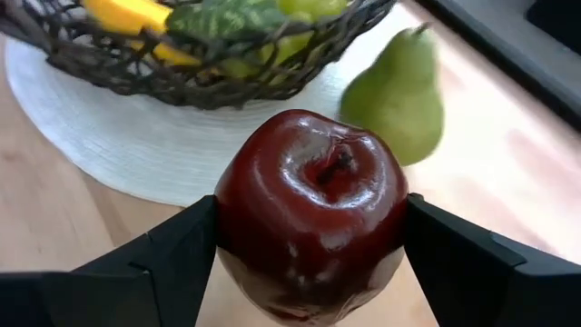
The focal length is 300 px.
wrist-cam gripper alignment to the green pear near column 396, row 94 = 5.8 centimetres right, 3.0 centimetres up
jaw tip to the red apple near column 311, row 213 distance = 2.6 centimetres
end effector to the green pear near column 396, row 94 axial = 9.7 centimetres
